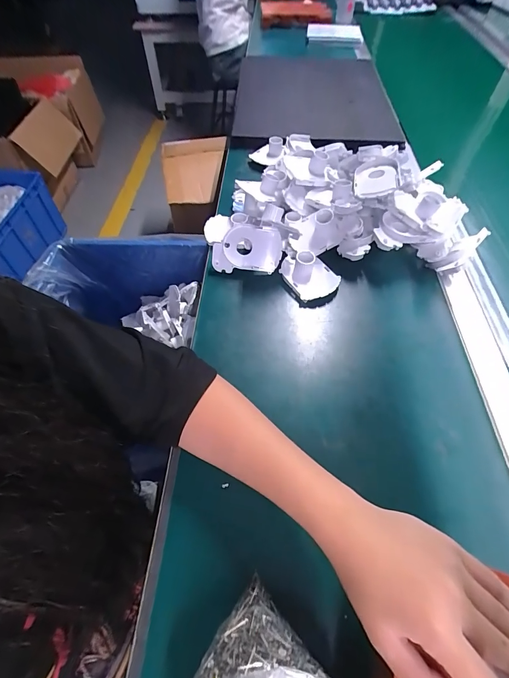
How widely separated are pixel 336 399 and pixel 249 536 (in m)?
0.170

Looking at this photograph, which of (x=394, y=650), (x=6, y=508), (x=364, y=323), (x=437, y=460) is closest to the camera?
(x=6, y=508)

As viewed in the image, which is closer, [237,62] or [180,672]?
[180,672]

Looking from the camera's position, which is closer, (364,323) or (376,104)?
(364,323)

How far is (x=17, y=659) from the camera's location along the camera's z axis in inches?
6.41

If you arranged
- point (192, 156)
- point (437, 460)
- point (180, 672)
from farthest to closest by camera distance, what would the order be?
point (192, 156) > point (437, 460) > point (180, 672)

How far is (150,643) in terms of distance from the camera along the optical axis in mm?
256

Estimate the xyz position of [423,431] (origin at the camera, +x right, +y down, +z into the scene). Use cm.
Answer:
(17.9, 9.8, 34.8)

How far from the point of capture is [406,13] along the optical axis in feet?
3.398

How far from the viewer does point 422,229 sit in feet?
1.491

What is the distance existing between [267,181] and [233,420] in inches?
16.36

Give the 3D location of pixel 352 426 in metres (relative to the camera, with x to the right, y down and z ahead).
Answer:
(0.109, 0.097, 0.364)

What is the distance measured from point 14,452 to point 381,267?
19.03 inches

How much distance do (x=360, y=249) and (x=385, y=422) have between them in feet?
0.812

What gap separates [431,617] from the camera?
0.183 meters

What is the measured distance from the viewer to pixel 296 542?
0.993 feet

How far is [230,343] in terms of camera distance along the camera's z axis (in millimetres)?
426

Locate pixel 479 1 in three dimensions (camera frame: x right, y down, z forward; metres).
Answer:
(0.740, -1.114, 1.084)

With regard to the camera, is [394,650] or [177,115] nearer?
[394,650]

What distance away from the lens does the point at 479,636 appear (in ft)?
0.621

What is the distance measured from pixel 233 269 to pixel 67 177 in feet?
4.999

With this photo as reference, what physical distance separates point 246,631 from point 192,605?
0.182ft

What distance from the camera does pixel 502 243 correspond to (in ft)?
4.229
